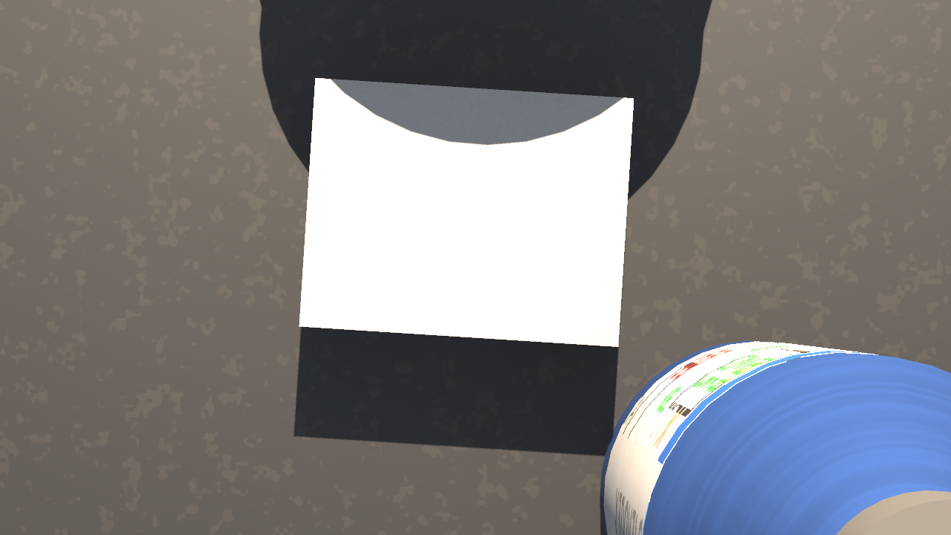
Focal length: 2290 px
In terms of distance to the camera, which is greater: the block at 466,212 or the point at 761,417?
the block at 466,212
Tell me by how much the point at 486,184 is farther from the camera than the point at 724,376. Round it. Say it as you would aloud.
seven centimetres
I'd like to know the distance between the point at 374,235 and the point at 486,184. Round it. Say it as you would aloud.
two centimetres
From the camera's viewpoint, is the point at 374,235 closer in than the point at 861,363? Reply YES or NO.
NO
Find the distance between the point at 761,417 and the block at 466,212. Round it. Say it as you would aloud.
twelve centimetres
